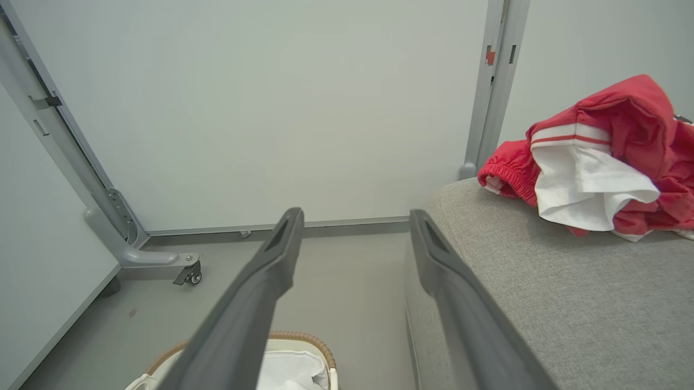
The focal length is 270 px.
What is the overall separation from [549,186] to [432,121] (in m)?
0.401

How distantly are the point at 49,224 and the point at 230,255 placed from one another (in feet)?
1.345

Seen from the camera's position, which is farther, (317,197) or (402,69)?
(317,197)

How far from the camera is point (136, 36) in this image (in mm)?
525

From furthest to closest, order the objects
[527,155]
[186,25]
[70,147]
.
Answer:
[70,147] → [186,25] → [527,155]

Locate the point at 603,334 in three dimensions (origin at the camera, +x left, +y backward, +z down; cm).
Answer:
(-19.2, -18.8, 10.6)

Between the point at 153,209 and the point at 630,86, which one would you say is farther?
the point at 153,209

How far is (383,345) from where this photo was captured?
0.536 m

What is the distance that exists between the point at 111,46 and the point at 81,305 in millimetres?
583

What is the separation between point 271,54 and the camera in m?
0.550

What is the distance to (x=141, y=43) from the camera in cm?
53.2

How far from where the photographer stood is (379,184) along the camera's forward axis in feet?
2.338

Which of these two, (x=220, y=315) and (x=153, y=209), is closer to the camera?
(x=220, y=315)

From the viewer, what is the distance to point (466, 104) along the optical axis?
60.2 centimetres

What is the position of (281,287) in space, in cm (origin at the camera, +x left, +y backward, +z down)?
(2.1, -8.6, 3.0)

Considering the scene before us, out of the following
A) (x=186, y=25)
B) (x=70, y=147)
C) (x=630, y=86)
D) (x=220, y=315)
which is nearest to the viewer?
(x=220, y=315)

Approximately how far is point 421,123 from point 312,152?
27.1cm

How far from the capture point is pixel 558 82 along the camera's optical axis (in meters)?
0.567

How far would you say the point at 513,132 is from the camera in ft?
2.072

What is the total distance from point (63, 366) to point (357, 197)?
78.7cm

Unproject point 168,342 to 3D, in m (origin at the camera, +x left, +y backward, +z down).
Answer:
(0.400, -0.583, 0.337)

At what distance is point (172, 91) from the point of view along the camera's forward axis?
0.588 metres

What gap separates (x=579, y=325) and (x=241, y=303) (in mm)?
257
